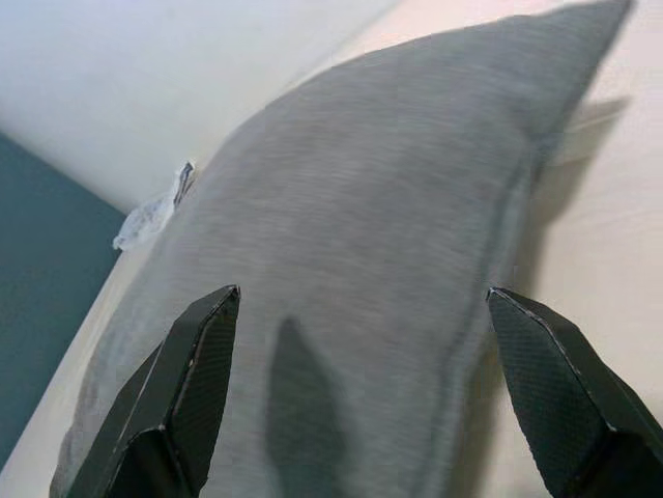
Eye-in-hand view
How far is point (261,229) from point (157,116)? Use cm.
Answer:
78
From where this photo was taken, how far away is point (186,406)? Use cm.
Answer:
7
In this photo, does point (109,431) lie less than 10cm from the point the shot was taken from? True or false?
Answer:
True.
